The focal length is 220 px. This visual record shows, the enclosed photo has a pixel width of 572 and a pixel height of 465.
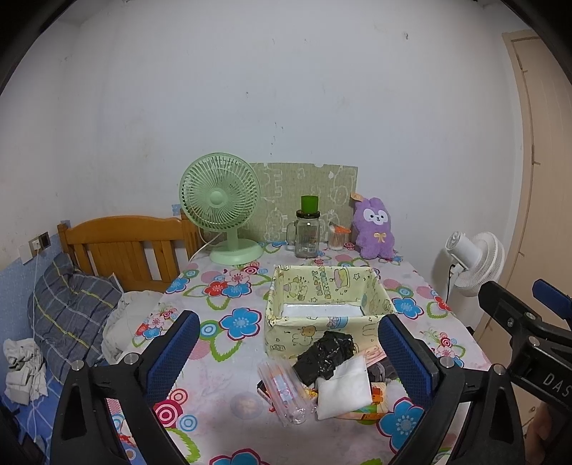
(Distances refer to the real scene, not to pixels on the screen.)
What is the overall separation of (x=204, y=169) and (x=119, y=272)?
29.12 inches

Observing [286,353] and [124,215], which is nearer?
[286,353]

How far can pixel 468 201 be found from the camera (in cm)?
74.0

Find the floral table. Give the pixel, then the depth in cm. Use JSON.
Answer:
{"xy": [222, 340], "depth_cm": 36.7}

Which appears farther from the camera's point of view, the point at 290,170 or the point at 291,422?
the point at 290,170

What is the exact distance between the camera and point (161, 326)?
0.381 metres

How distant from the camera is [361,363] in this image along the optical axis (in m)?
0.257

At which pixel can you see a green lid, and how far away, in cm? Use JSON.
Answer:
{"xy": [309, 204], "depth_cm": 62.9}

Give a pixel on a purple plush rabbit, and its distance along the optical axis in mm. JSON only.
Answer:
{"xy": [374, 229], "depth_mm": 667}

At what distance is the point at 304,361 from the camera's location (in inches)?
11.00

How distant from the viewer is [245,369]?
0.309 m

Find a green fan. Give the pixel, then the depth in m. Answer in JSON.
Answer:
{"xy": [222, 204], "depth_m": 0.522}

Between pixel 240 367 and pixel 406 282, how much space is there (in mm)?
472

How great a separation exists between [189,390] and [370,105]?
2.989 ft

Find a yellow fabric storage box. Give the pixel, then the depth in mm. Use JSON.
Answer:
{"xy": [329, 304], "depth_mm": 445}

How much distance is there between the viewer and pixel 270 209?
0.765 meters

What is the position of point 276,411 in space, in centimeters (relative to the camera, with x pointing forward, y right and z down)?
(24.0, -1.6, 21.8)

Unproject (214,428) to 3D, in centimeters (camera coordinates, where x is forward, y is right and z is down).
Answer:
(20.7, -9.7, 23.5)

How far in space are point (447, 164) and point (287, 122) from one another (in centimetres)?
66.4

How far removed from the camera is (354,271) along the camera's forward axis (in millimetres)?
422

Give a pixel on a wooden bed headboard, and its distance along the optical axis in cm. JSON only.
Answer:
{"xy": [125, 243], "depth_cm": 76.3}

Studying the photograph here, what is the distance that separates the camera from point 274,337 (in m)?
0.300

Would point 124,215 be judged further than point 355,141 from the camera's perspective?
Yes
